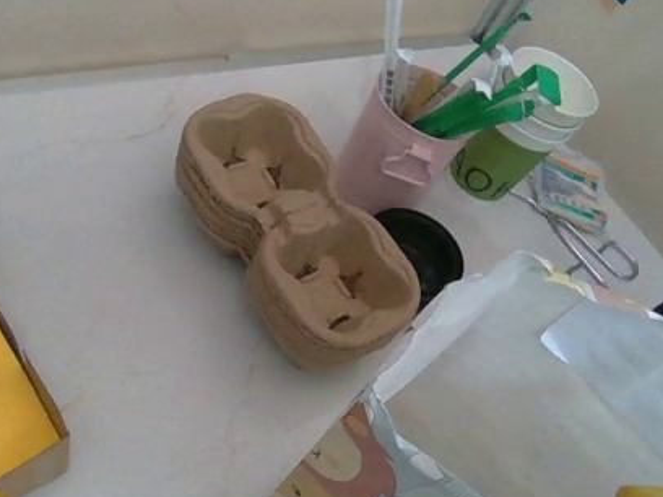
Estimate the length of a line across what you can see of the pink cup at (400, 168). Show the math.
Real size ≈ 7.9 cm
Edges: (351, 137), (429, 187)
Size in pixels = sqrt((429 - 351)^2 + (187 - 137)^2) = 93 px
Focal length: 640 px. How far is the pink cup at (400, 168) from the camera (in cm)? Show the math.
Depth = focal length * real size / size in pixels = 640 * 7.9 / 93 = 54.4 cm
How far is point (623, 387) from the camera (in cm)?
25.3
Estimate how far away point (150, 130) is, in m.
0.567
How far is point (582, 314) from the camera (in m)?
0.243
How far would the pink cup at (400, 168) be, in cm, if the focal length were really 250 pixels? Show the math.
Depth = focal length * real size / size in pixels = 250 * 7.9 / 93 = 21.2 cm
